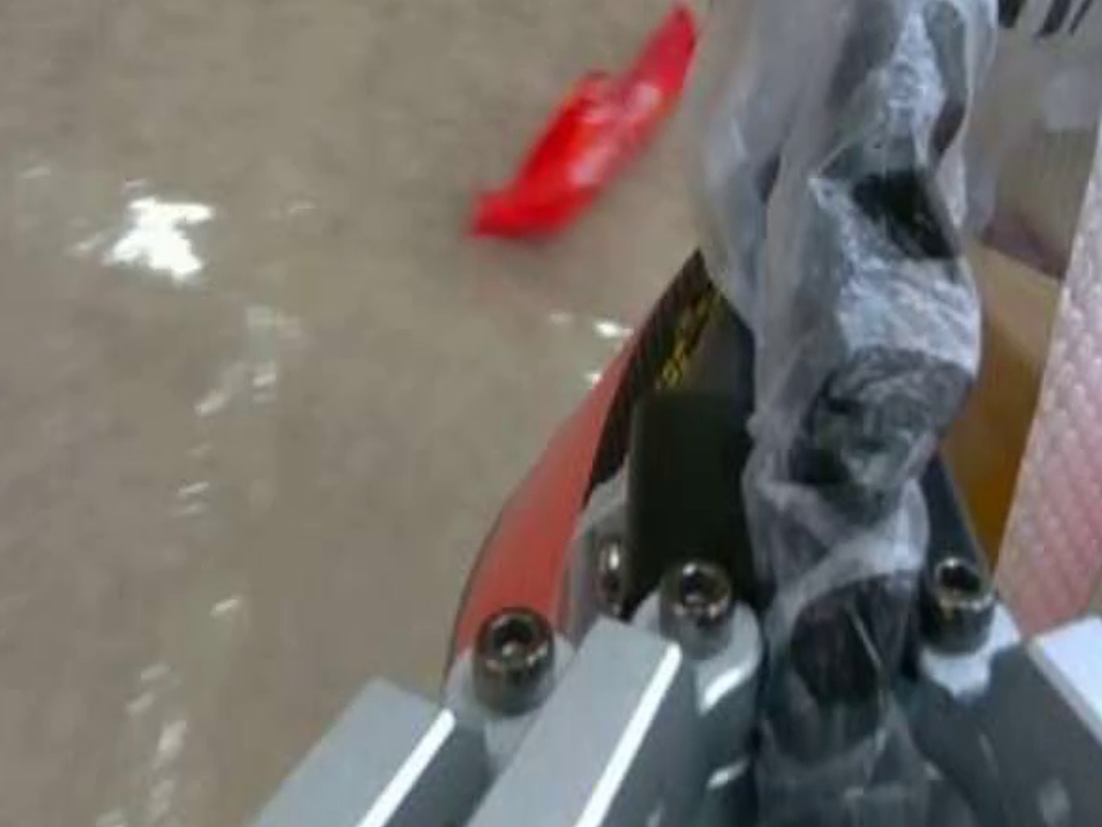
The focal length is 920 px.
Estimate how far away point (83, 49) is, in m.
0.519
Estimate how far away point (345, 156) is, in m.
0.558
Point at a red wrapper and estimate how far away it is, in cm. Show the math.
Pixel: (591, 128)
Edge pixels: (560, 102), (631, 161)
Size in pixels = √((631 − 560)² + (161 − 102)²) = 92 px
Actual size ≈ 5.9 cm
Distance = focal length × actual size / size in pixels = 920 × 5.9 / 92 = 59.0 cm
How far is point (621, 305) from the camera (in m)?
0.596
